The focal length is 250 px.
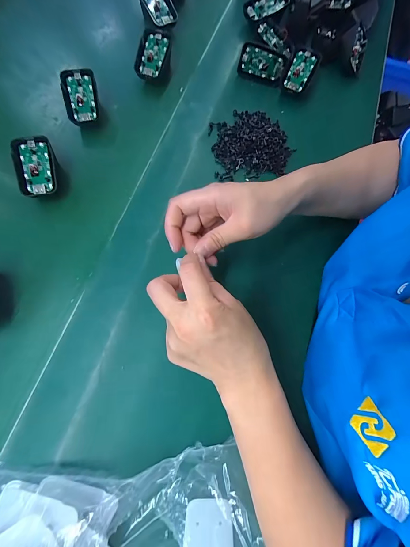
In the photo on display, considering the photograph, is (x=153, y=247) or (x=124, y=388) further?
(x=153, y=247)

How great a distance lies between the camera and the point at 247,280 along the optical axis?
31.7 centimetres

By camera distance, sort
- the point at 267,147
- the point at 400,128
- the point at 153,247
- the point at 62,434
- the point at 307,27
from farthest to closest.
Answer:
1. the point at 400,128
2. the point at 307,27
3. the point at 267,147
4. the point at 153,247
5. the point at 62,434

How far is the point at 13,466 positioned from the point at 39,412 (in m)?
0.04

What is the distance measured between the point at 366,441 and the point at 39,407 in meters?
0.28

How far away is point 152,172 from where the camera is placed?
1.145ft

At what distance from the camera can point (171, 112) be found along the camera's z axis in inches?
15.58

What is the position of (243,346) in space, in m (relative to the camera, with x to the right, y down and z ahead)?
(0.029, 0.055, 0.194)

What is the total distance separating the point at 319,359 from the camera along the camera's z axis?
8.79 inches

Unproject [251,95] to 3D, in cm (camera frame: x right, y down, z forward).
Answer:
(7.3, -28.3, 40.5)

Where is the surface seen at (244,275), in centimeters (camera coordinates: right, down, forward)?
(5.0, 0.3, 31.8)

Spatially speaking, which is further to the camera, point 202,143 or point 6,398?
point 202,143

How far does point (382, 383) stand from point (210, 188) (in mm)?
190

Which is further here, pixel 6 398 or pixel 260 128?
pixel 260 128

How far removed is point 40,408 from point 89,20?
1.05m

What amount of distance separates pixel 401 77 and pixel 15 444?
3.303 ft

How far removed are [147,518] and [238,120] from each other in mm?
476

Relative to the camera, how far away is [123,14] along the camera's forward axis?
0.78m

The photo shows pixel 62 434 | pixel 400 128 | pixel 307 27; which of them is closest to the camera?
pixel 62 434

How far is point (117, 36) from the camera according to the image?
0.84 m

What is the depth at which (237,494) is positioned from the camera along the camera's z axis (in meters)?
0.23

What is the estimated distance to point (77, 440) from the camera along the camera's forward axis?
246 millimetres

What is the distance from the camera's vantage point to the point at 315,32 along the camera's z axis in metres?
0.43
